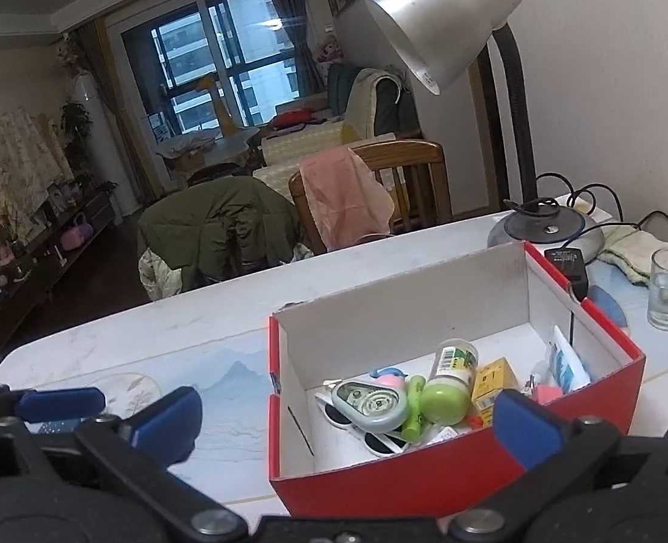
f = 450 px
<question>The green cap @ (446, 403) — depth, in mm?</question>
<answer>Roughly 382 millimeters from the viewpoint.</answer>
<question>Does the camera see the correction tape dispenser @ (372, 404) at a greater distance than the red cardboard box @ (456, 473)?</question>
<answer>yes</answer>
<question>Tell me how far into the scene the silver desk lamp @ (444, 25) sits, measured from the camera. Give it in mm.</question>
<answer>It's roughly 395 millimeters from the lens.</answer>
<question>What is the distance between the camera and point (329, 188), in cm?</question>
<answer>The depth is 127.3 centimeters.</answer>
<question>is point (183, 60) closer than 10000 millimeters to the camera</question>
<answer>yes</answer>
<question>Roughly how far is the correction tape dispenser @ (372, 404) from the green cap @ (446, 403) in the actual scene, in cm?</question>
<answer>approx 6.8 centimeters</answer>
